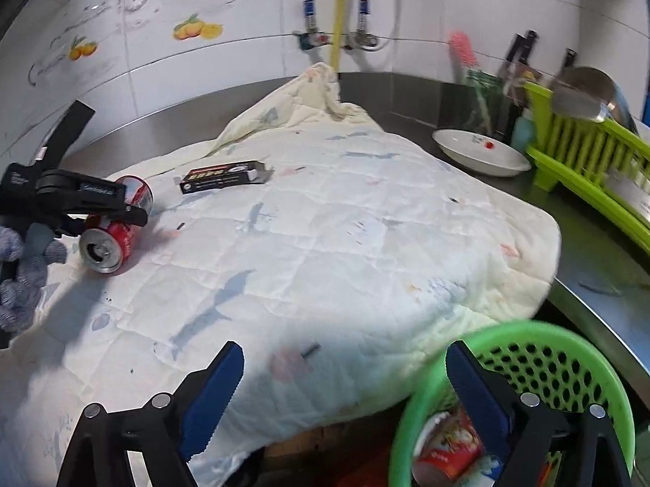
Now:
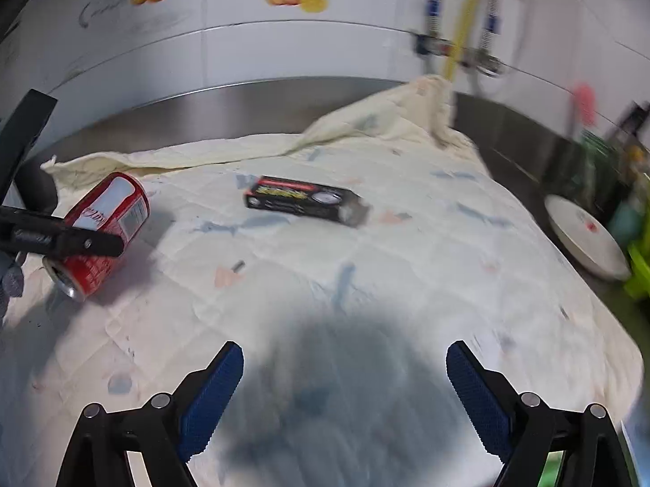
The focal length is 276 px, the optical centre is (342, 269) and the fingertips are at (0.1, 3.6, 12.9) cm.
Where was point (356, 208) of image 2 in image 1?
[262, 171]
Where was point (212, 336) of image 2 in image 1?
[166, 268]
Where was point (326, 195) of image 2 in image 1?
[238, 167]
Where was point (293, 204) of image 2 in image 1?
[215, 179]
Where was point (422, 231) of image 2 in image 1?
[314, 173]
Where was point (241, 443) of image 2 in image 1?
[187, 322]
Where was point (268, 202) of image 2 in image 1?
[197, 184]
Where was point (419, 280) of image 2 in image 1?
[312, 201]
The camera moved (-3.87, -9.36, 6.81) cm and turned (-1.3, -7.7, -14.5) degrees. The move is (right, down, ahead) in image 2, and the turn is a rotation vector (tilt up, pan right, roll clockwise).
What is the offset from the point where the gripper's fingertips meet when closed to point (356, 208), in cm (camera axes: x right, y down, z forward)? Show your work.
In image 1: (262, 171)
Lens distortion: too large to triangulate
Depth by eye: about 28.2 cm
Right of the camera = (x - centre x) * depth / focal length = (356 - 342) * 28.2 / 276 = 1.4 cm
Down from the camera = (y - centre y) * depth / focal length = (208 - 269) * 28.2 / 276 = -6.2 cm
From the fingertips = (right, down, depth) - fingertips = (1.4, -6.2, 28.2) - (0.1, 3.6, 12.9) = (1.3, -9.8, 15.3) cm
Is that point where the fingertips would close? no
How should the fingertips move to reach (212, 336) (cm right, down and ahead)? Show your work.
In image 1: (166, 268)
Lens distortion: too large to triangulate
Depth by eye: about 17.9 cm
Right of the camera: about -9.4 cm
Down from the camera: about 4.9 cm
From the fingertips = (right, down, depth) - fingertips = (-9.4, 4.9, 17.9) - (0.1, 3.6, 12.9) = (-9.5, 1.3, 5.0) cm
Is that point where the fingertips would close? no
